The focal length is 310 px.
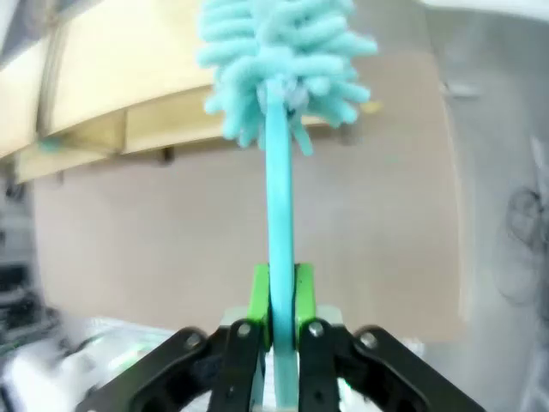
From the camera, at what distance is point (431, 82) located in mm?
545

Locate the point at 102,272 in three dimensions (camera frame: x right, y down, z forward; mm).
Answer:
(-464, 164, 740)

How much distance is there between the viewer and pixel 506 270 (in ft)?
4.040

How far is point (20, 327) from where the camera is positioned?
158.6cm

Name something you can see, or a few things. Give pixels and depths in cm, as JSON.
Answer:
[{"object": "duster", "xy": [279, 51], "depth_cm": 11.8}]

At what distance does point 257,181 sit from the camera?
2.080 ft

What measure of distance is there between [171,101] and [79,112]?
0.637 feet

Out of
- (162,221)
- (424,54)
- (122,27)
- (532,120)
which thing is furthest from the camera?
(532,120)

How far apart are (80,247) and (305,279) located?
84.8cm

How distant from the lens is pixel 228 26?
0.413 feet

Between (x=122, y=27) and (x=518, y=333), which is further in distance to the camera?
(x=518, y=333)

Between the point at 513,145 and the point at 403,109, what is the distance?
1155mm

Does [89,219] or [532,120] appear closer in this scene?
[89,219]

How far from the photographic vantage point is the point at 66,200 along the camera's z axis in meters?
0.769

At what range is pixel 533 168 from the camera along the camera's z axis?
117.7 cm

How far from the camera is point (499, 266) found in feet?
4.075

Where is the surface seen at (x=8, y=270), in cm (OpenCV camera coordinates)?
(-188.8, 41.8, 158.6)

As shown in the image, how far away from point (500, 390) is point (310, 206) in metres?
1.669
